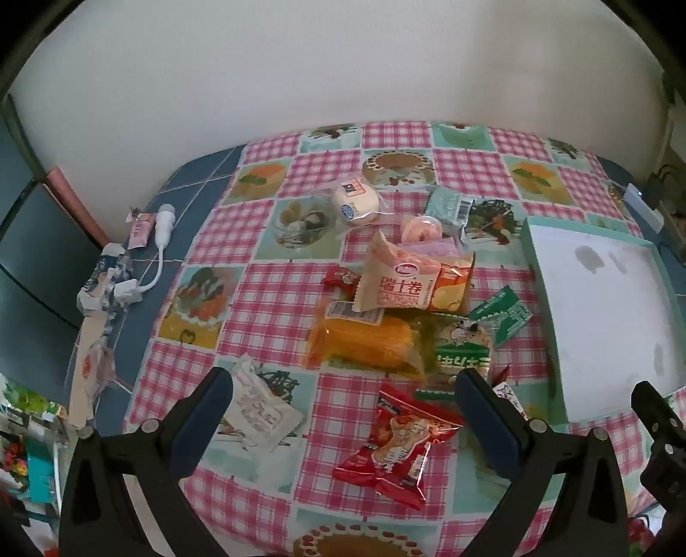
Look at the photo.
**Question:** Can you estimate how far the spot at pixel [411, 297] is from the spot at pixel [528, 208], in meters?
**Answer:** Roughly 0.259 m

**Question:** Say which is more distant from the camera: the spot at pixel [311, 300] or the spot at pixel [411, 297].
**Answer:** The spot at pixel [311, 300]

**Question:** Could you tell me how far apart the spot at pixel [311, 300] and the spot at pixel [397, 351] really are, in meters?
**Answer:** Roughly 0.118 m

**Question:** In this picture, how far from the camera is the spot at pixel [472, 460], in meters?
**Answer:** Roughly 0.166 m

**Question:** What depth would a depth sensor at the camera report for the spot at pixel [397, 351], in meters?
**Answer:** Roughly 0.196 m

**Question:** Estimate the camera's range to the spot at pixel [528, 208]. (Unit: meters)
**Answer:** Roughly 0.290 m

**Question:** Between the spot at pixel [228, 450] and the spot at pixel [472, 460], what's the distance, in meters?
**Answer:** Roughly 0.221 m

